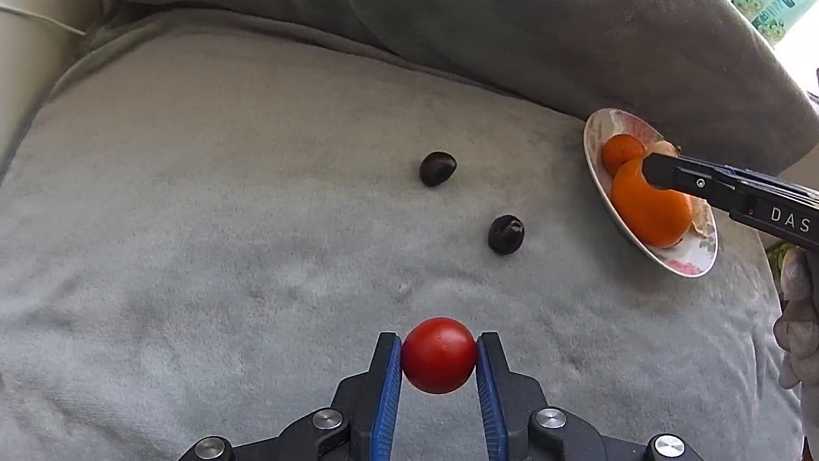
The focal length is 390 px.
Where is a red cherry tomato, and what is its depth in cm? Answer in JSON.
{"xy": [437, 356], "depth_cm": 10.8}
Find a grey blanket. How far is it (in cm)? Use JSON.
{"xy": [214, 218], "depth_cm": 19.3}
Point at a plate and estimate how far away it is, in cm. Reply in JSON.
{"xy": [692, 255], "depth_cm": 30.5}
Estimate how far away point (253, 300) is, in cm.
18.3
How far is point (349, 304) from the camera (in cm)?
20.2
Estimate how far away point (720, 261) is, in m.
0.358
